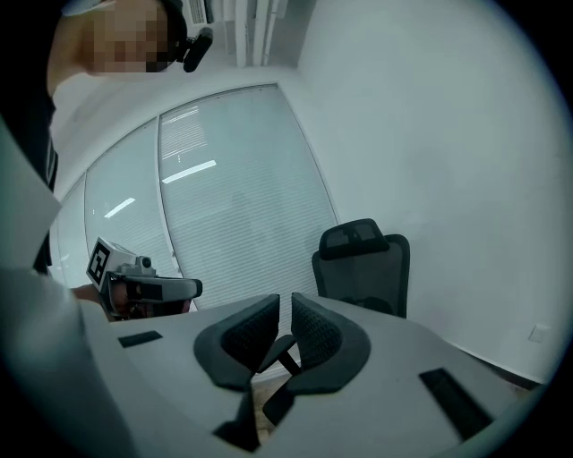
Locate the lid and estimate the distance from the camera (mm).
No lid in view

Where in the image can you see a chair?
(363, 265)

